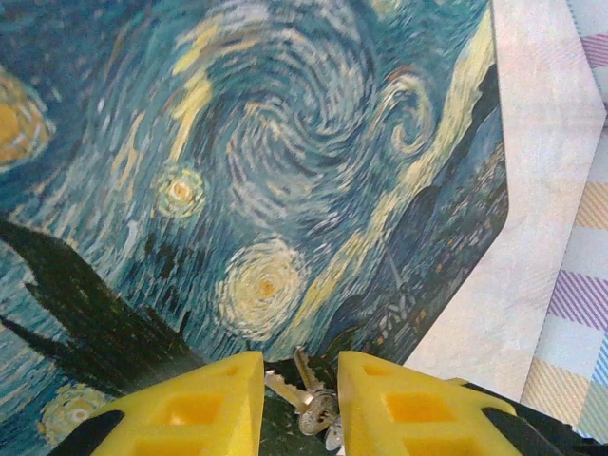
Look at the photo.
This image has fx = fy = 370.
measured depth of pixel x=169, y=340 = 3.7 inches
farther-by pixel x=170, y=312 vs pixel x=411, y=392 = 0.9 inches
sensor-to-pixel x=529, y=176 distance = 18.4 inches
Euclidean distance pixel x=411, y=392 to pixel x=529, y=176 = 19.3 inches
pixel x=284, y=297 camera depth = 4.7 inches
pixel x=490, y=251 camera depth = 17.1 inches
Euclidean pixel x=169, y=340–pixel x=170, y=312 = 0.3 inches
